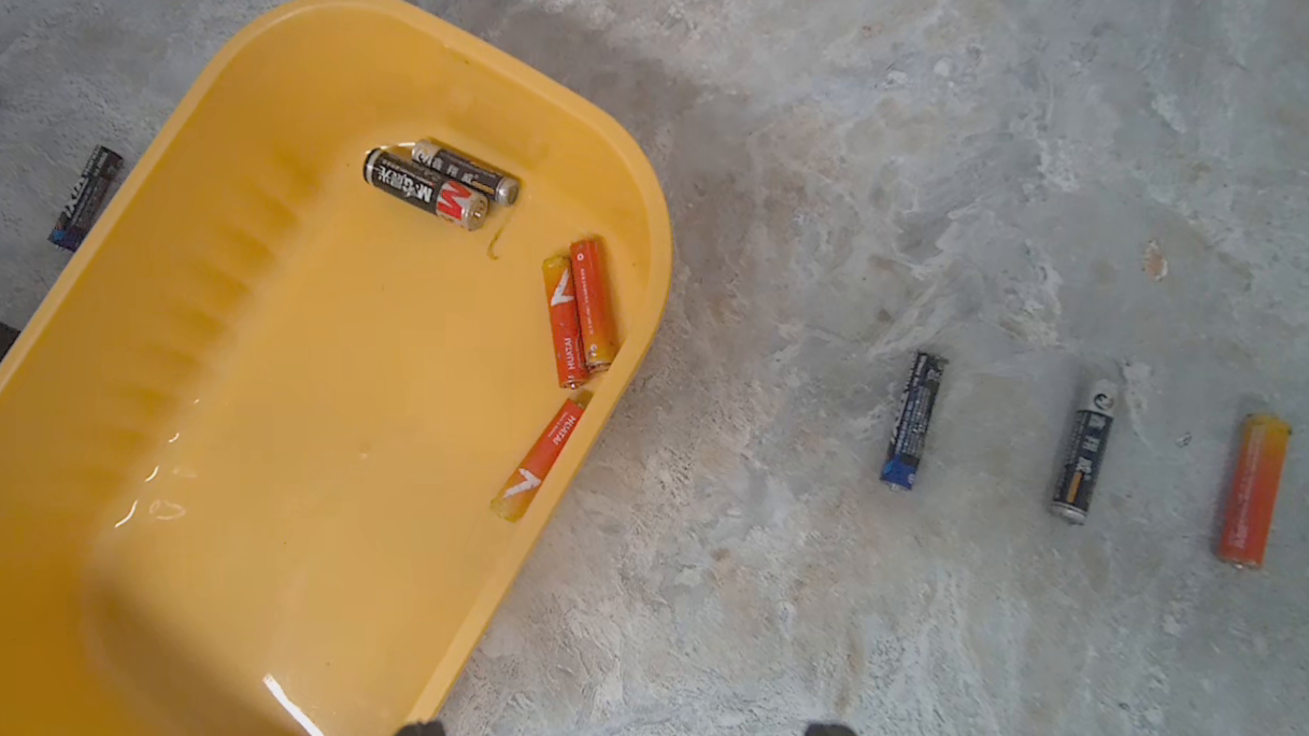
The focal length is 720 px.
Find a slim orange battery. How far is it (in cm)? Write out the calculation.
Pixel: (569, 350)
Edge pixels: (554, 257), (576, 387)
Size in pixels = sqrt((576 - 554)^2 + (387 - 257)^2) = 132 px
Physical size ≈ 4.6 cm
Depth = focal length * physical size / size in pixels = 720 * 4.6 / 132 = 25.1 cm
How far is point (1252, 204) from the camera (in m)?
0.241
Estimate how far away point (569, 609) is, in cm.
24.8
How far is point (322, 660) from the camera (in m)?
0.255
